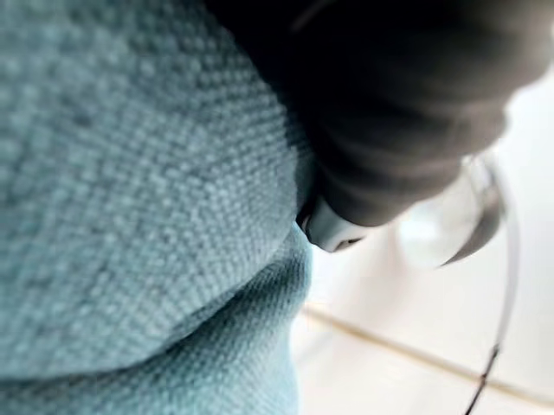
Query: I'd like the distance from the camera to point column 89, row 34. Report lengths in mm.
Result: 40
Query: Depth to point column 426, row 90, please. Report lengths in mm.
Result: 48
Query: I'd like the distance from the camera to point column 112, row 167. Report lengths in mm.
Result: 48
